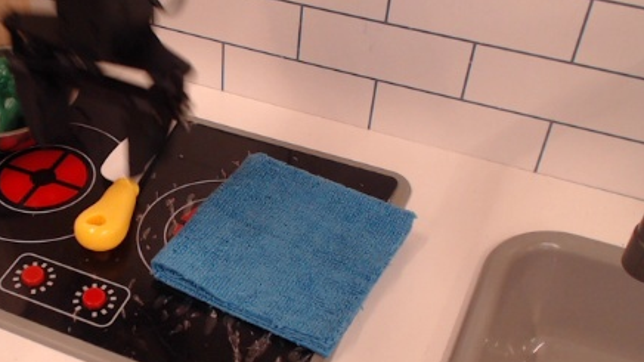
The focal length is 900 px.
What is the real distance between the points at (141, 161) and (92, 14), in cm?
7.6
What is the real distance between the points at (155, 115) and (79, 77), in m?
0.047
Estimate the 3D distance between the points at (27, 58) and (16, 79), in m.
0.012
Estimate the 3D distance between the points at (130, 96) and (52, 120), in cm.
6.4
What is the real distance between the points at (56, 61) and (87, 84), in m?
0.021
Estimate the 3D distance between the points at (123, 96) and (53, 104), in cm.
5.5
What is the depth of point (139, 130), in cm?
42.5
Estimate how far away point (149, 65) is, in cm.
40.9
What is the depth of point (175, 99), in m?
0.419
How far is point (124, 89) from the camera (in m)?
0.427
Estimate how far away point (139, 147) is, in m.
0.433
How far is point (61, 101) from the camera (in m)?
0.475
